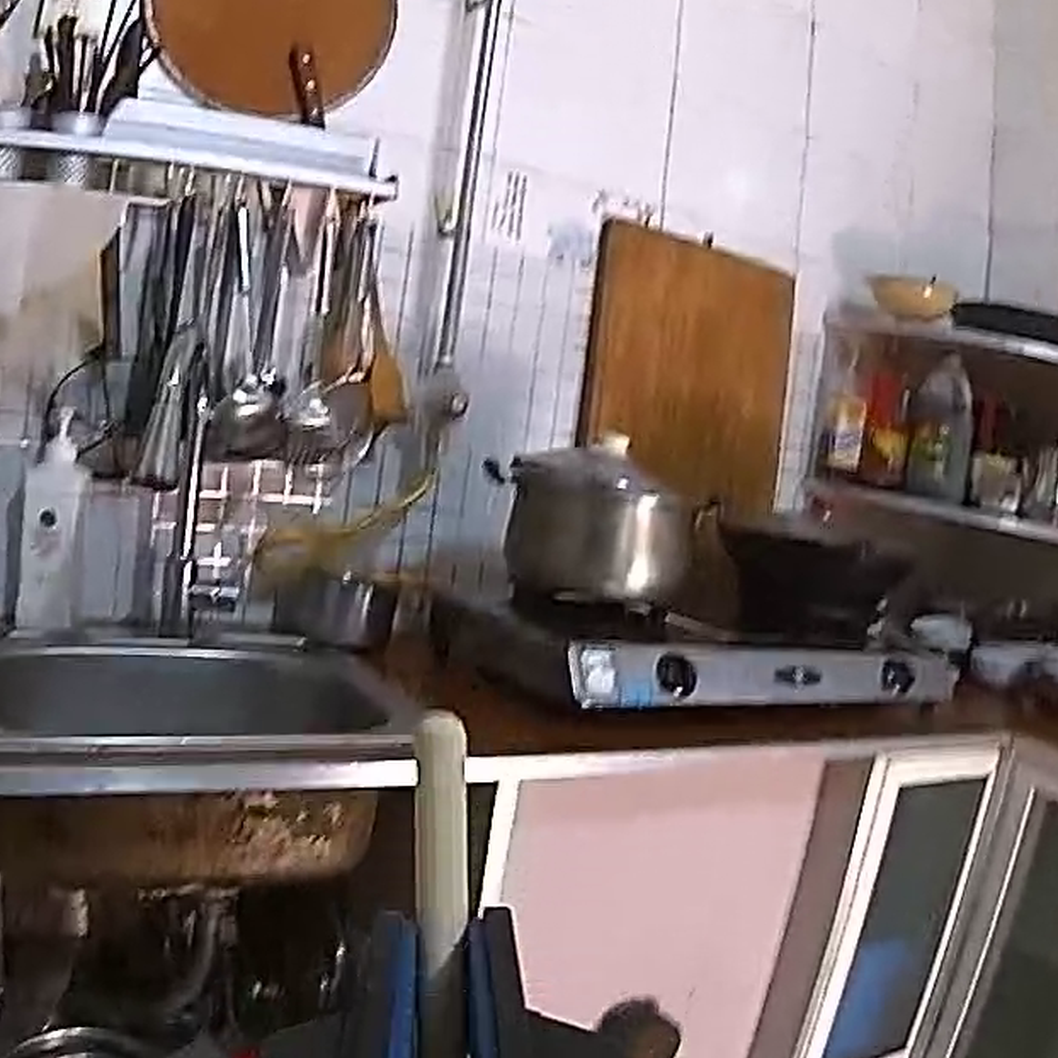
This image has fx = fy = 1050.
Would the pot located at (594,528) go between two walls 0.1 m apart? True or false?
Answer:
false
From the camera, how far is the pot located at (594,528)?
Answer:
approximately 1.2 m
